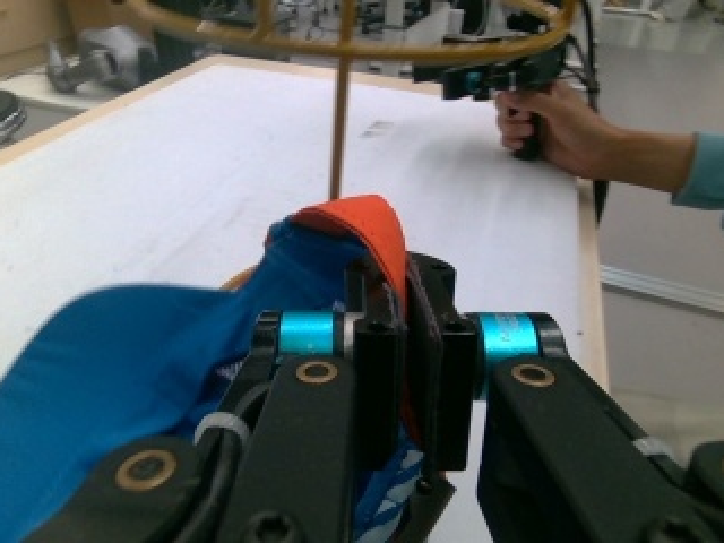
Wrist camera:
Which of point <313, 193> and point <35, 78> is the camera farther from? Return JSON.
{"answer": "point <35, 78>"}

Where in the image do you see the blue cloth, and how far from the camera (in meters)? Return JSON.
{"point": [96, 363], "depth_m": 0.246}

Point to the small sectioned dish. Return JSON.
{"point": null}

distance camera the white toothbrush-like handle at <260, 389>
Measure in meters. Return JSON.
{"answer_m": null}

